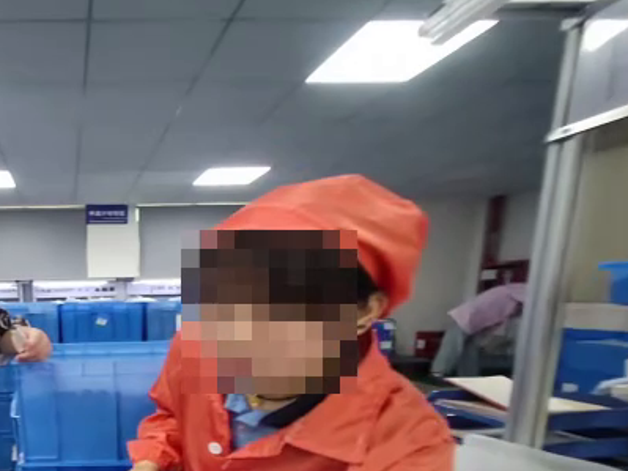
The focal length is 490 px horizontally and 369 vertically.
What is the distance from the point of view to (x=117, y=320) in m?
2.29

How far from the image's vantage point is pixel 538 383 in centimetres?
109.8

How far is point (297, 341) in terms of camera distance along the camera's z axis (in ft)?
1.94

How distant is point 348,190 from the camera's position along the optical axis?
1.737ft

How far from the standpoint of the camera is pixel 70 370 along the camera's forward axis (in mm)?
830

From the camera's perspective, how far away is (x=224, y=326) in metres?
0.62

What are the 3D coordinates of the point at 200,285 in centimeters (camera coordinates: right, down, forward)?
(-10.0, 5.5, 50.1)

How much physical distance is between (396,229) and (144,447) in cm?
52.8

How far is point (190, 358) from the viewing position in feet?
2.05

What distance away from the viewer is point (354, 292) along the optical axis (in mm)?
482

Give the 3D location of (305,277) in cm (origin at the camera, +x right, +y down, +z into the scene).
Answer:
(-0.4, 4.6, 48.5)

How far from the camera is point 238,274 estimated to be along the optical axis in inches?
19.56

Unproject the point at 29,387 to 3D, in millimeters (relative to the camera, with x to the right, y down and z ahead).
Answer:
(-500, 350, 792)
